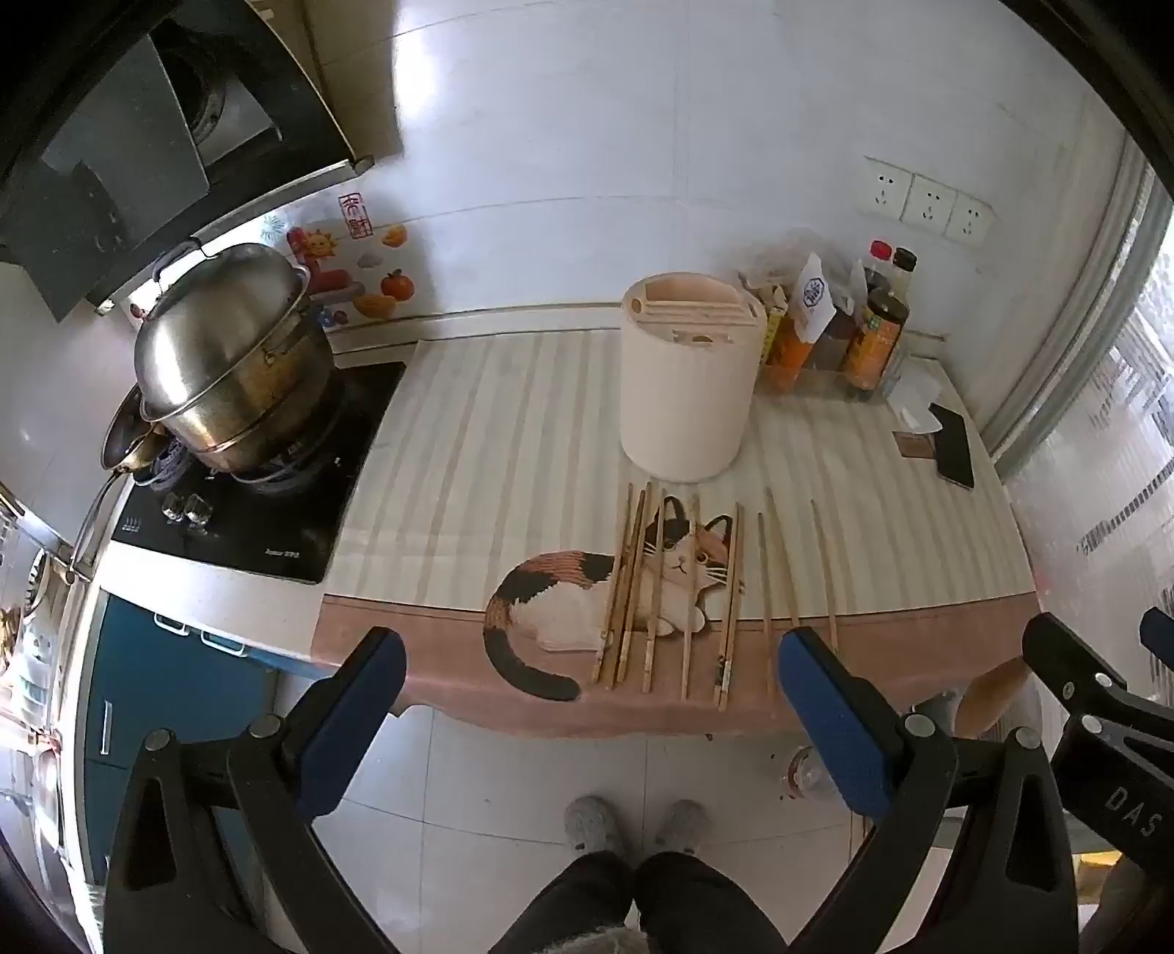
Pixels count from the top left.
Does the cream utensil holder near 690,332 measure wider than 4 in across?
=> Yes
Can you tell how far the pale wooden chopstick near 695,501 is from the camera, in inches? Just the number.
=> 20.4
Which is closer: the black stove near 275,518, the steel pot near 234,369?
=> steel pot
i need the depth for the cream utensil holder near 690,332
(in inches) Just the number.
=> 15.2
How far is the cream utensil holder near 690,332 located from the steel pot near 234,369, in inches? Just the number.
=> 19.4
